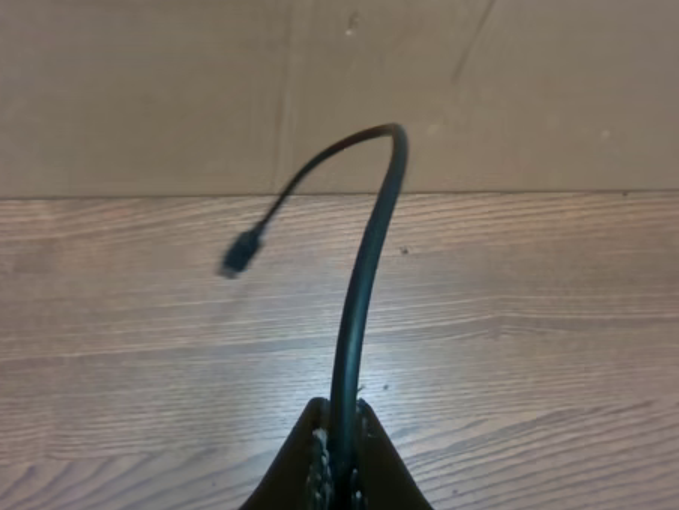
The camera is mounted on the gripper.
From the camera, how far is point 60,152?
roughly 445 millimeters
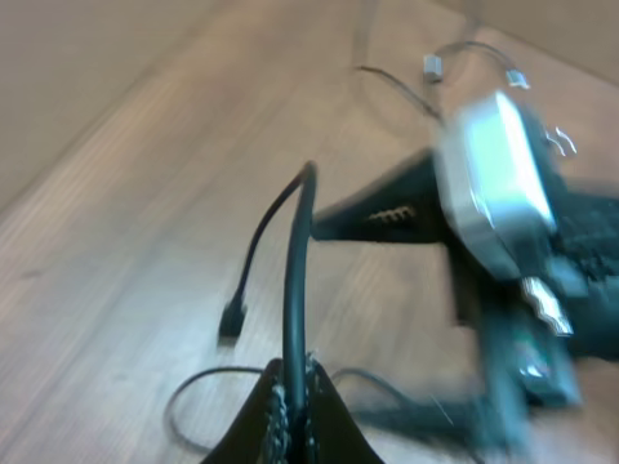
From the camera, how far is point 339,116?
roughly 610 millimeters
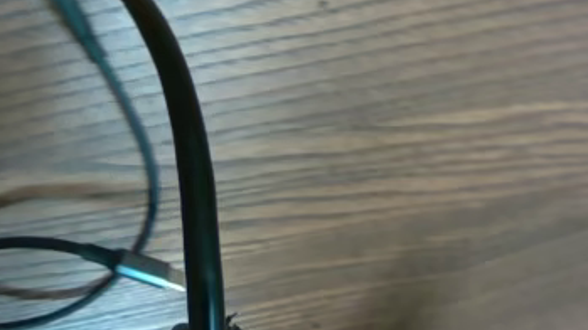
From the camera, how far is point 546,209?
roughly 345 millimeters
